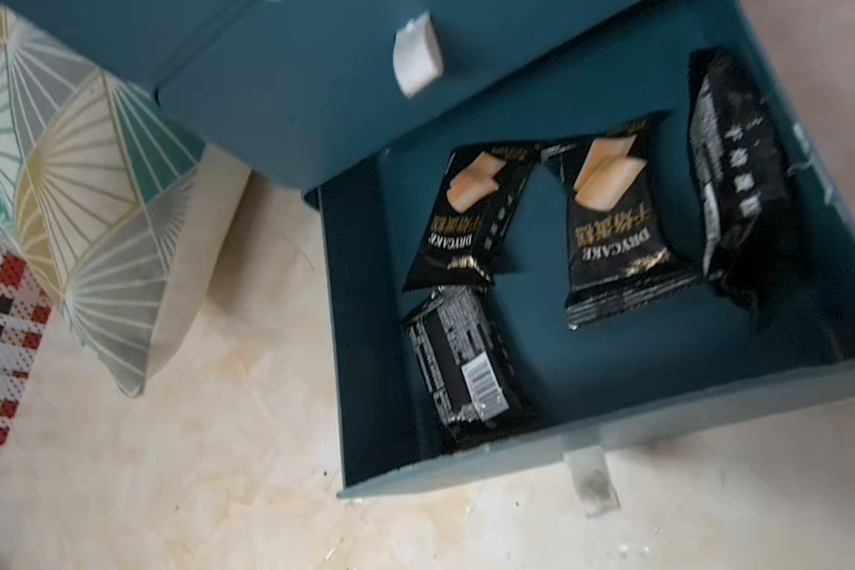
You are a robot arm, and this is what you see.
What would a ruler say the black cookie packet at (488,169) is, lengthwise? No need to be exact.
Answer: 7 cm
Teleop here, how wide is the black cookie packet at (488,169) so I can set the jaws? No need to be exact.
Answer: 4 cm
